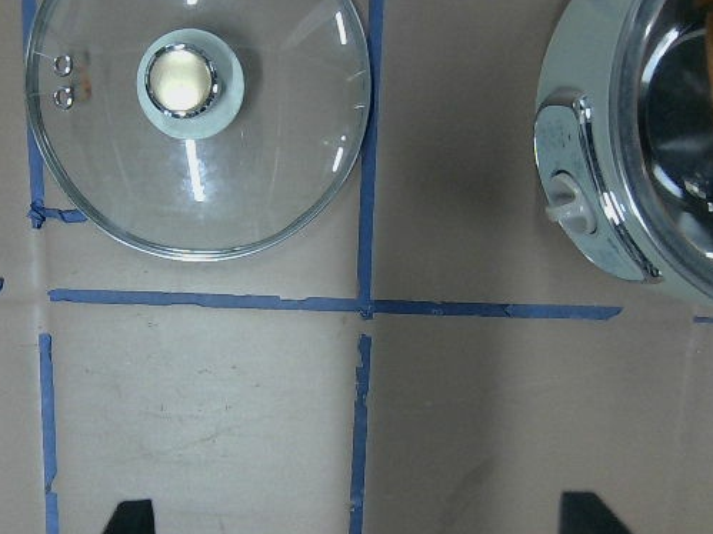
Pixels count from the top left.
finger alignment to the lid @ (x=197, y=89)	75 mm left / 144 mm up
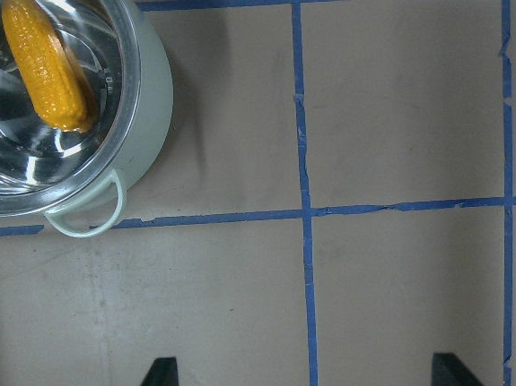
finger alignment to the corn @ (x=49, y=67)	213 mm left / 171 mm up
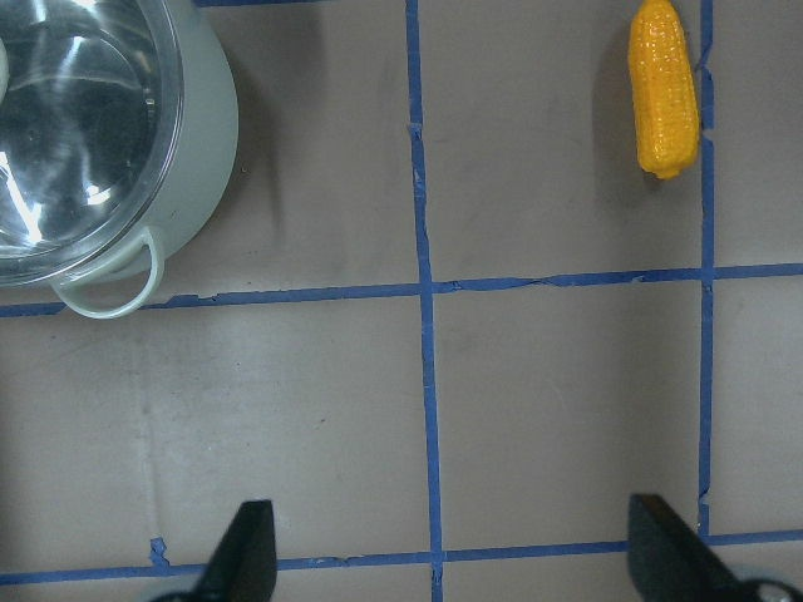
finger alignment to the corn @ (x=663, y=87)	179 mm right / 191 mm up
